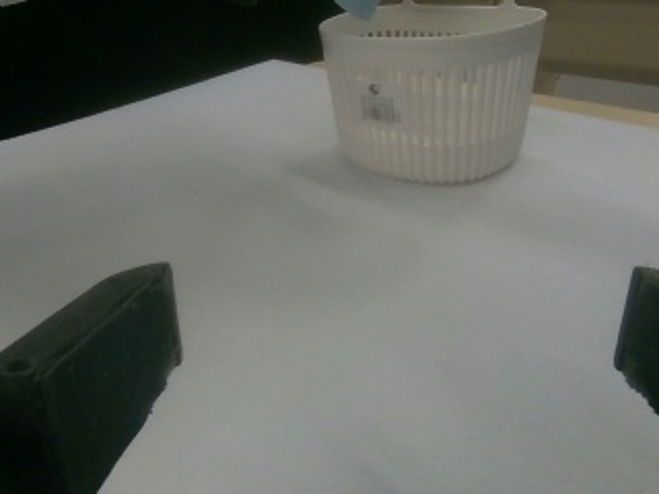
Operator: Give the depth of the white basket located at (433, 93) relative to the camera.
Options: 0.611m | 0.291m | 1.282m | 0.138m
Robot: 0.291m
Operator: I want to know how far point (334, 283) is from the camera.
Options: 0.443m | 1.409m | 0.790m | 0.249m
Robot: 0.249m
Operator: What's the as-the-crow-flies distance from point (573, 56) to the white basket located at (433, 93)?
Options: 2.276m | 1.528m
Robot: 1.528m
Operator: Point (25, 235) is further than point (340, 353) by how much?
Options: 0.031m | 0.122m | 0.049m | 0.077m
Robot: 0.122m
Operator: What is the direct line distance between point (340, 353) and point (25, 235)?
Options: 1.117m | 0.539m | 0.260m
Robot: 0.260m
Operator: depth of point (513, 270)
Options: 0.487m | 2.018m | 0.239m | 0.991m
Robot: 0.239m
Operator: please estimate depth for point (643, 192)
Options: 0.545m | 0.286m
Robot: 0.286m
